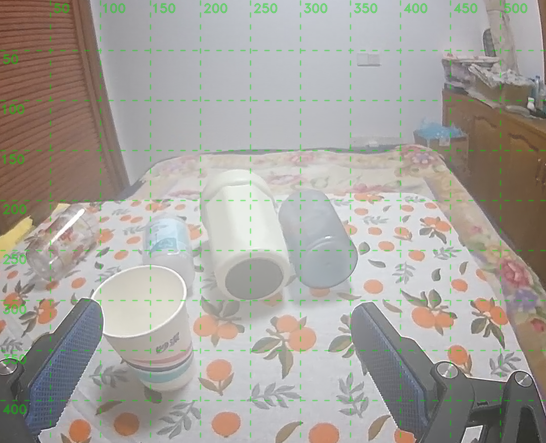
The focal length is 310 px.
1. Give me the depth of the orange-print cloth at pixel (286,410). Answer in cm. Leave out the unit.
19.6
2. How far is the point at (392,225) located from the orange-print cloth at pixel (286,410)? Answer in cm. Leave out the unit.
28.0
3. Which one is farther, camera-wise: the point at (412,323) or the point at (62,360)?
point at (412,323)
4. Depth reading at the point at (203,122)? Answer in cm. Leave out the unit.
218.1
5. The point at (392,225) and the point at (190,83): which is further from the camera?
point at (190,83)
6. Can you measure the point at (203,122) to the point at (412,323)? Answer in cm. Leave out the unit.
218.9
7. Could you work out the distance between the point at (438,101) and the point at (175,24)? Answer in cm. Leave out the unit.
198.9
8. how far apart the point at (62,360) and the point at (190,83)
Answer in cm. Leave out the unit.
227.6
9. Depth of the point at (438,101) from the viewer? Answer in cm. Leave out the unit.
197.8
